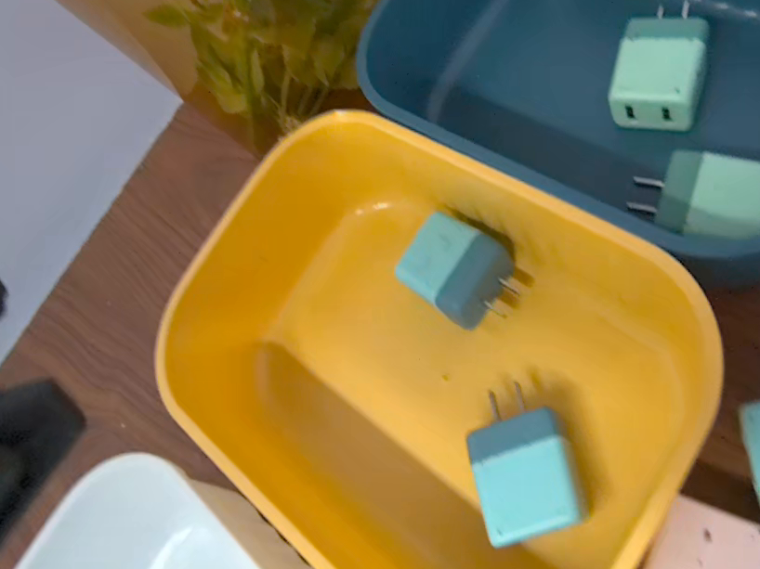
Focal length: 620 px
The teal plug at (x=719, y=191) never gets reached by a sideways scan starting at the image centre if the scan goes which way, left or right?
left

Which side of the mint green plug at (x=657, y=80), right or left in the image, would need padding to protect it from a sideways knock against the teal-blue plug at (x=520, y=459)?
left

